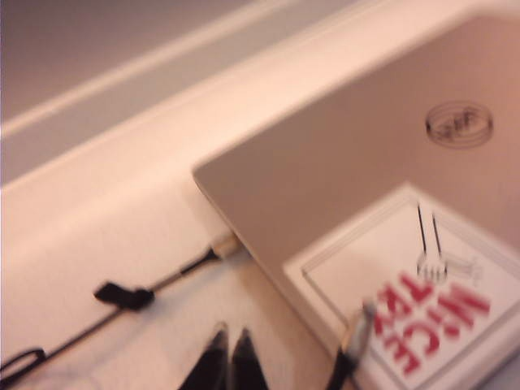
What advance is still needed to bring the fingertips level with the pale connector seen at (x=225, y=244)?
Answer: Roughly 12.5 cm.
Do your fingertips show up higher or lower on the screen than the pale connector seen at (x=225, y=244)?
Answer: In the photo, the fingertips appear lower than the pale connector seen at (x=225, y=244).
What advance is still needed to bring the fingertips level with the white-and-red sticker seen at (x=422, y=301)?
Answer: Roughly 6.0 cm.
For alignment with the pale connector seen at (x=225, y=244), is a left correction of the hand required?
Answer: yes
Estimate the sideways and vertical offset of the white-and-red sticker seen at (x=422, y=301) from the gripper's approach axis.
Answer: Go 8.0 cm to the right and 4.4 cm down.
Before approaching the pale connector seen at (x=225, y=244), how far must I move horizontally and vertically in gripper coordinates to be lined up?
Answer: The alignment correction needed for the pale connector seen at (x=225, y=244) in the gripper's own frame is 1.8 cm to the left and 6.2 cm down.
